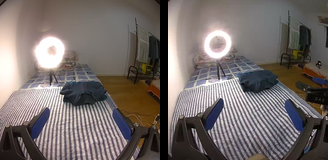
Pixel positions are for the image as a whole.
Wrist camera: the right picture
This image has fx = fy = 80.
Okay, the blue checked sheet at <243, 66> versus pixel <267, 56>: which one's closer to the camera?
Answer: the blue checked sheet at <243, 66>
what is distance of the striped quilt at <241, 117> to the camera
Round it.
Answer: 39 cm
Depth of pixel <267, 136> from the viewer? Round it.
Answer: 28 cm
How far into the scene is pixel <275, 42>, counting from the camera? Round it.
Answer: 210 cm
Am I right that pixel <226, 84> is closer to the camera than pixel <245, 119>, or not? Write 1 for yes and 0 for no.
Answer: 0
